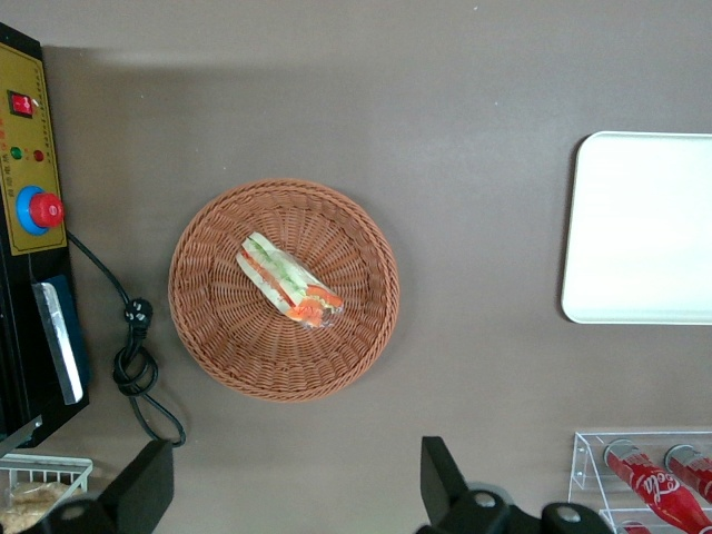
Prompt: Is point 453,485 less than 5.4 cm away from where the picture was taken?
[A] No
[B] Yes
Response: A

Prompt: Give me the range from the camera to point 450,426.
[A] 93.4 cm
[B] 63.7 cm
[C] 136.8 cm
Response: B

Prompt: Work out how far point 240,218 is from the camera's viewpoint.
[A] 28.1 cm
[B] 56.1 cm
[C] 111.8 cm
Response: B

